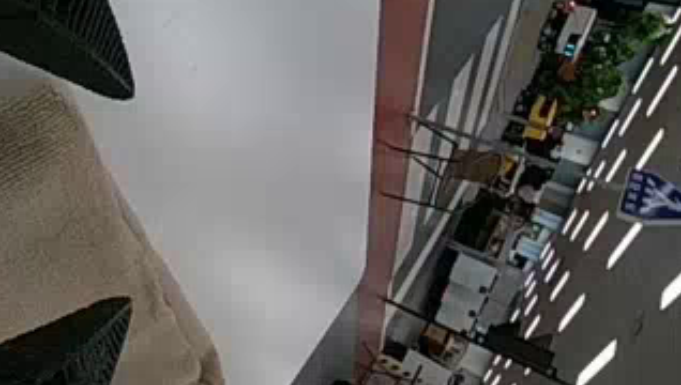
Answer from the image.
| pixel column 660, row 191 depth estimate | 3.10 m. |
| pixel column 425, row 232 camera distance | 6.18 m. |
| d(pixel column 425, row 232, pixel column 570, row 90) | 4.32 m. |
| larger camera distance pixel column 455, row 298 or pixel column 18, row 304 | Pixel column 455, row 298. |
| pixel column 31, row 202 depth value | 0.21 m. |
| d(pixel column 18, row 304, pixel column 46, row 114) | 0.10 m. |
| depth separation pixel column 46, row 114 to pixel column 570, row 90 | 8.18 m. |
| line length pixel column 455, row 298 to pixel column 31, row 202 | 8.86 m. |
